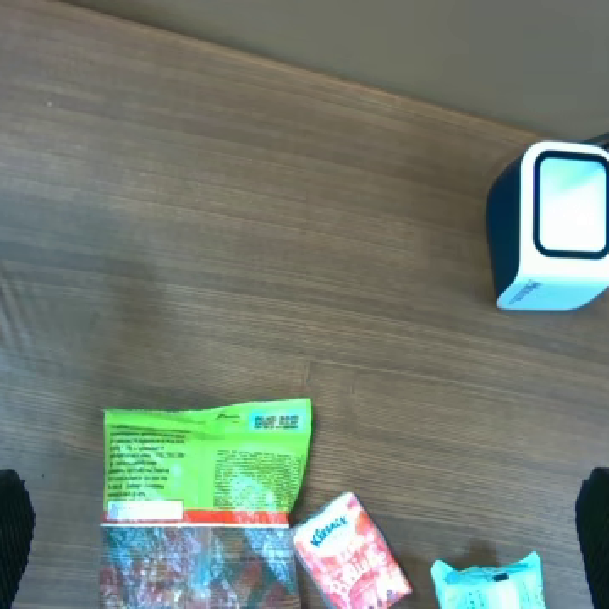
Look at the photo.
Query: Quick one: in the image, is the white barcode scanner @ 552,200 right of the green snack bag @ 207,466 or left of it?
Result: right
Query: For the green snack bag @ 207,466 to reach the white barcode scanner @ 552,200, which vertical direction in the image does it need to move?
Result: up
